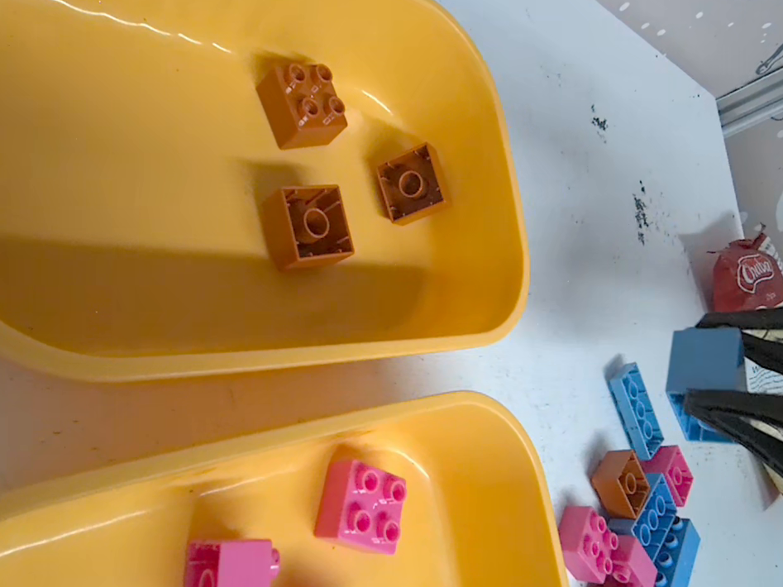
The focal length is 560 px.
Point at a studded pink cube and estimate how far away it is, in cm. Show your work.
Location: (362, 498)
Edge pixels: (323, 497), (400, 514)
Span in pixels = √((400 - 323)² + (514 - 497)²) = 79 px
Actual span ≈ 3.6 cm
Depth = focal length × actual span / span in pixels = 560 × 3.6 / 79 = 25.5 cm
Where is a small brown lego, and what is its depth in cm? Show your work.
Location: (301, 102)
Edge pixels: (267, 117), (334, 91)
Span in pixels = √((334 - 267)² + (117 - 91)²) = 72 px
Actual span ≈ 3.5 cm
Depth = focal length × actual span / span in pixels = 560 × 3.5 / 72 = 27.2 cm
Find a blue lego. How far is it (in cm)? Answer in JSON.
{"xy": [709, 350], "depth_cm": 28.9}
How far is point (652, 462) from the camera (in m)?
0.429
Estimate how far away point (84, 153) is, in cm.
21.5
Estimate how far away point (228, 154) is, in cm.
25.5
